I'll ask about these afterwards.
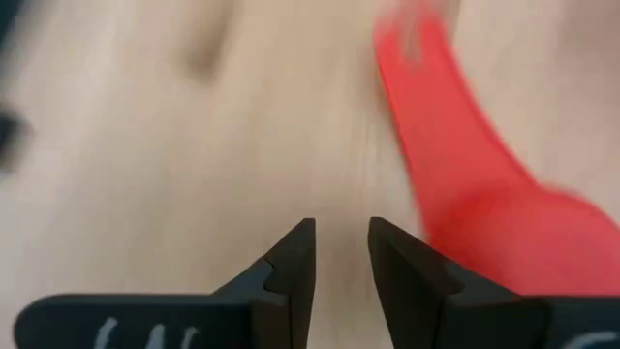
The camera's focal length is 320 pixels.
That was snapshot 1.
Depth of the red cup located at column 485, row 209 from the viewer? around 11.1 centimeters
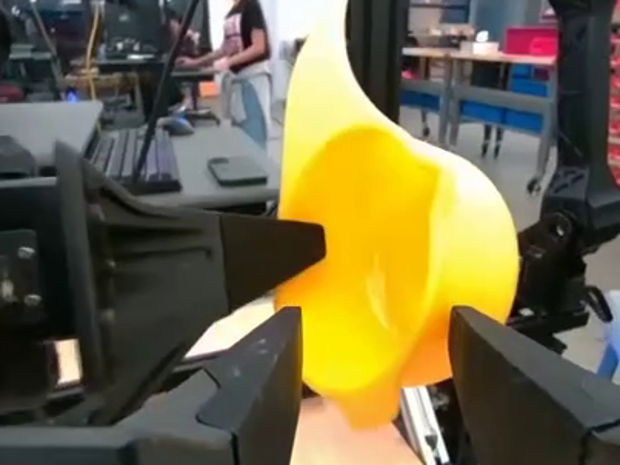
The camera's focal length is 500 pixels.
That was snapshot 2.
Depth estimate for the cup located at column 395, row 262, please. around 13.5 centimeters
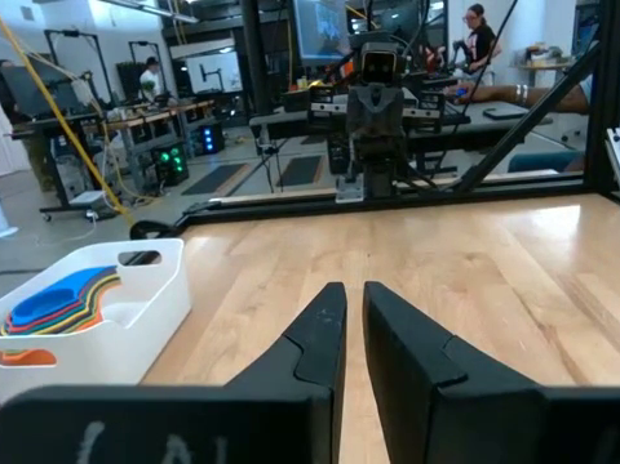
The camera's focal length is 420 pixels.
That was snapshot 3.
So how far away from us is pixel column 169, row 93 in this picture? around 518.4 centimeters
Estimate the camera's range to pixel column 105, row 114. around 445.9 centimeters
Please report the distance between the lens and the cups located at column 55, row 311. around 36.7 centimeters
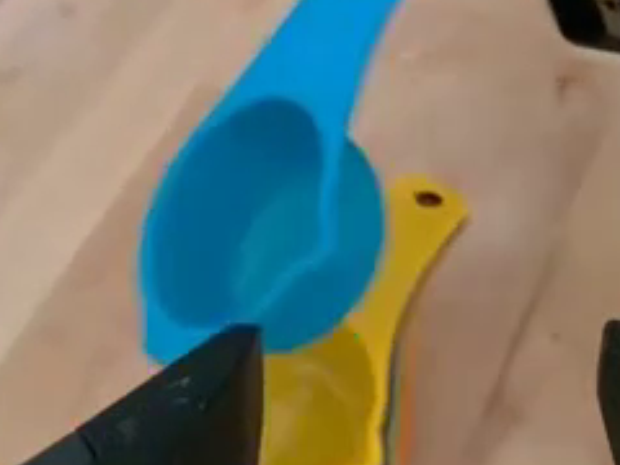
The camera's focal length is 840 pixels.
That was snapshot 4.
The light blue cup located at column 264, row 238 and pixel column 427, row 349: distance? around 12.3 centimeters
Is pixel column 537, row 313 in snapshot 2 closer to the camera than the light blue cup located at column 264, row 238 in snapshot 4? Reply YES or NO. NO
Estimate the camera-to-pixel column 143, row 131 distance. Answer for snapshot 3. around 501.8 centimeters
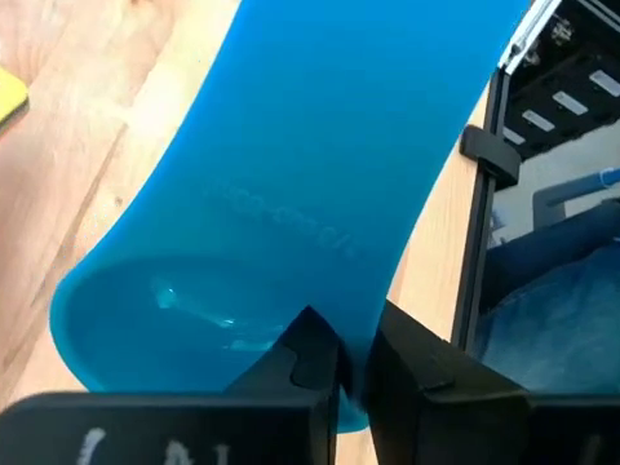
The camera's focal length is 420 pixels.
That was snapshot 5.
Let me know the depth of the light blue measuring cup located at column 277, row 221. around 8.8 centimeters
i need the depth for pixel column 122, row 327 around 10.9 centimeters
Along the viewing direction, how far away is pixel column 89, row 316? around 10.3 centimeters
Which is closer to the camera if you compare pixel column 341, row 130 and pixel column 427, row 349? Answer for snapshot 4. pixel column 341, row 130
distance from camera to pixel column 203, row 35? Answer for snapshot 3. around 511.0 centimeters
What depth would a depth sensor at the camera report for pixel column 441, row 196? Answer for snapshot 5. around 30.0 centimeters
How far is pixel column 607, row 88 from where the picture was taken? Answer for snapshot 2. around 48.4 centimeters
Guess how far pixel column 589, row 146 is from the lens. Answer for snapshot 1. around 11.7 centimeters
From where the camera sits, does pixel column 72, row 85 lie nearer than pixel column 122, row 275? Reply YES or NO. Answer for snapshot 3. NO
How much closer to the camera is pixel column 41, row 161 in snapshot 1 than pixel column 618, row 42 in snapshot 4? 15.4 centimeters
